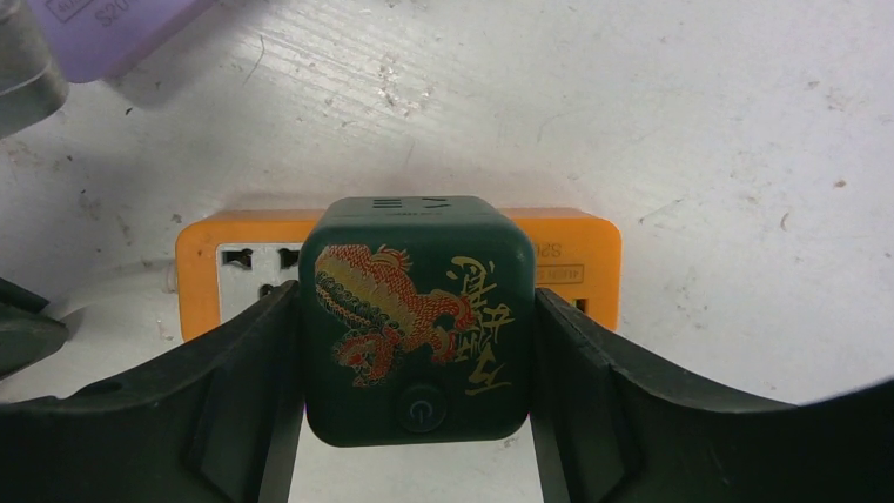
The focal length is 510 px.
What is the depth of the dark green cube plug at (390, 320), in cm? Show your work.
Real size ≈ 5.3 cm
Endpoints: (302, 322), (533, 319)
Size in the image = √((533 - 302)² + (322 - 319)²) = 231 px
Depth = focal length · real size / size in the image = 510 · 5.3 / 231 = 11.7 cm
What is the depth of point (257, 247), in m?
0.176
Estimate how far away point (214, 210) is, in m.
0.202
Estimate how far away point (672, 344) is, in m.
0.228
